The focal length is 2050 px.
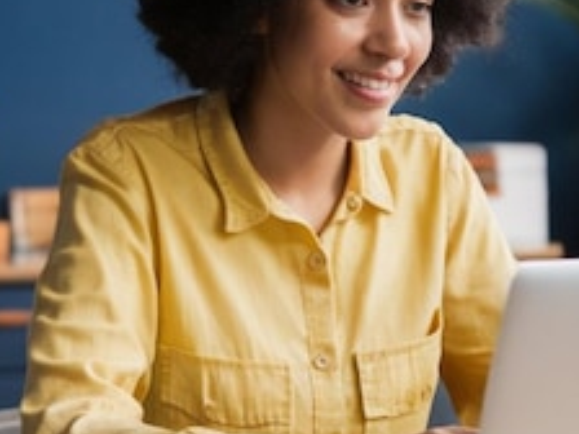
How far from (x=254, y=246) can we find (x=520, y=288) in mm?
690

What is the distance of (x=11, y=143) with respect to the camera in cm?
477

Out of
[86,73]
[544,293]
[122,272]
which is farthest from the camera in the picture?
[86,73]

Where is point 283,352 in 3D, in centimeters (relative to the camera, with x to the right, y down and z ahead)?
(-1, 13, 202)

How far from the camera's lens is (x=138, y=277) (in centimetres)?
198

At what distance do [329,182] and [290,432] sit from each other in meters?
0.28

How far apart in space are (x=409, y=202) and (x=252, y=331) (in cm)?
26

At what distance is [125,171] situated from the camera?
6.65ft

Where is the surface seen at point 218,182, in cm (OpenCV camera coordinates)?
(-7, -4, 206)

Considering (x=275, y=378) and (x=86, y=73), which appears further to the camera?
(x=86, y=73)

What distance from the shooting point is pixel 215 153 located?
208cm

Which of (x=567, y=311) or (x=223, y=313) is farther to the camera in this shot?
(x=223, y=313)

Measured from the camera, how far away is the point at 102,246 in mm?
1967

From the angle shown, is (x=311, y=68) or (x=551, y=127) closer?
(x=311, y=68)

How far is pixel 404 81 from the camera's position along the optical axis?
2070 millimetres

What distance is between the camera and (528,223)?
4802 millimetres

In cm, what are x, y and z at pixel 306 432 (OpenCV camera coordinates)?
(2, 21, 201)

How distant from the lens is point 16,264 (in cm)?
428

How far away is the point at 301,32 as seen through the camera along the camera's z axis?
205 centimetres

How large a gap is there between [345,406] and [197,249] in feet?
0.70

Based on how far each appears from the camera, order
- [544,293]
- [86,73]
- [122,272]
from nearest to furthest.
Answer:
[544,293], [122,272], [86,73]

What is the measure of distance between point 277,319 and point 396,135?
298 mm

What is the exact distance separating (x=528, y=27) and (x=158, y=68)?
38.6 inches
